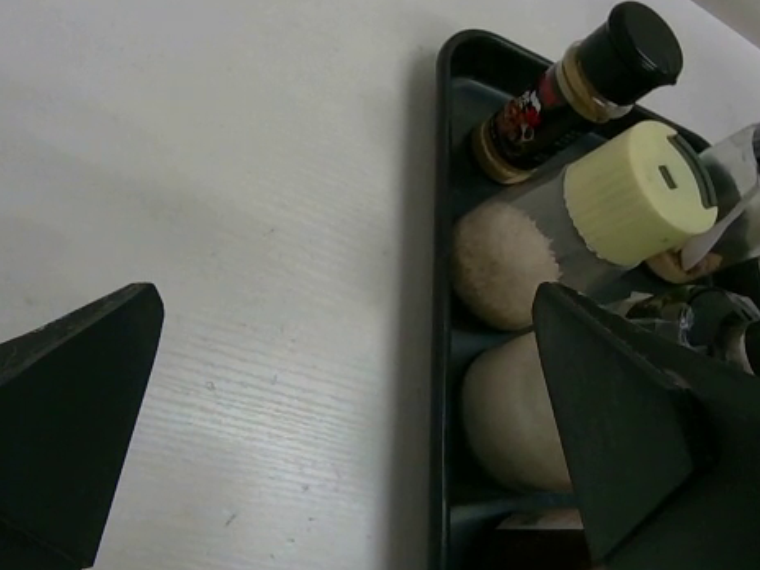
forward distance from the jaw tips along the gripper's pointing direction to the black-capped bottle @ (x=629, y=58) (centimeters)	13.8
tool tip to the black tray @ (x=484, y=69) along axis (centimeters)	21.7
gripper lateral delta to the black-capped bottle @ (x=629, y=58) (centimeters; count right as positive)	11.4
the black tray @ (x=484, y=69) sideways correction (centimeters; count right as positive)	7.3
